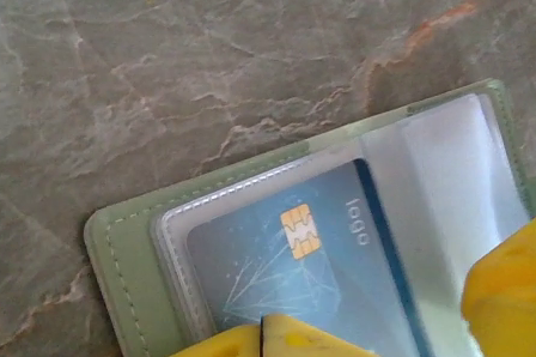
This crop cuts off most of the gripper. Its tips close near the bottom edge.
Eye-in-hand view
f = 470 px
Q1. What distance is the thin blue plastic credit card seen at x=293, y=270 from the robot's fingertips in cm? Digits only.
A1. 1.9

